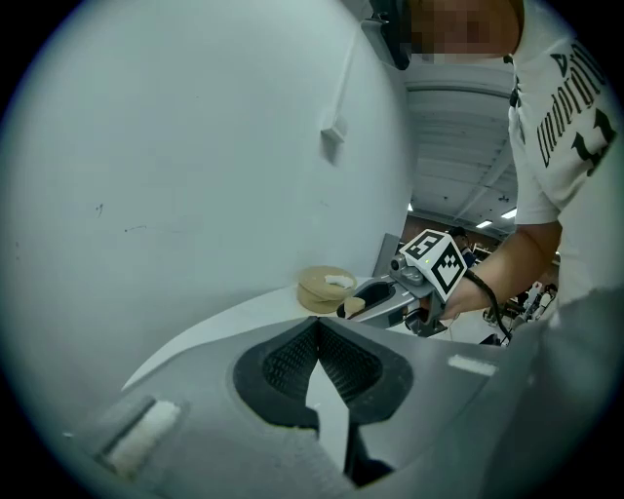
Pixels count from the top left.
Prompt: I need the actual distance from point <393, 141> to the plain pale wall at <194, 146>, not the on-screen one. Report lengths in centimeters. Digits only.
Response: 122.8

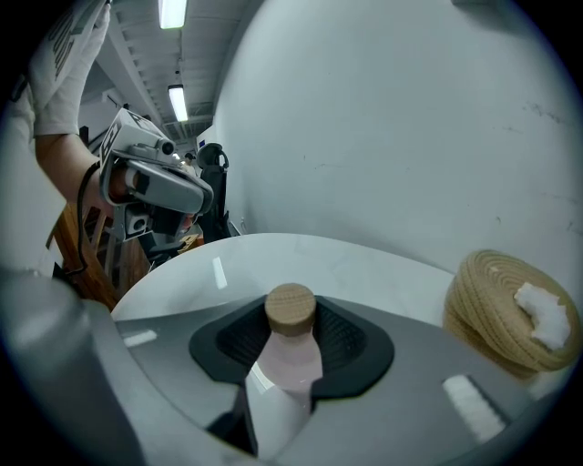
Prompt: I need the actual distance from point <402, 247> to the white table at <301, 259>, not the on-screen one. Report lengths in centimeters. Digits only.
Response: 22.9

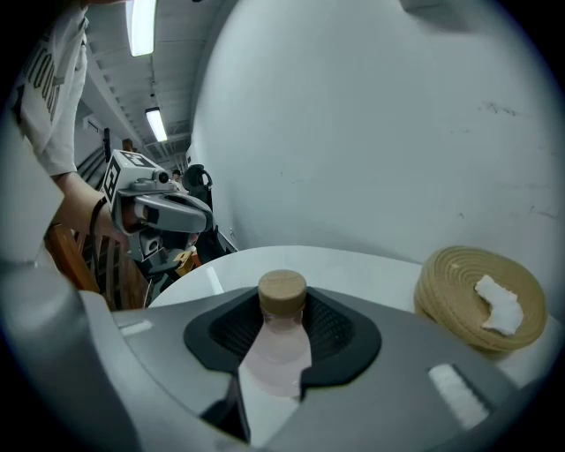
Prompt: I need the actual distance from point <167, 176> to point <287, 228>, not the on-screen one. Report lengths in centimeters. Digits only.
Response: 48.2

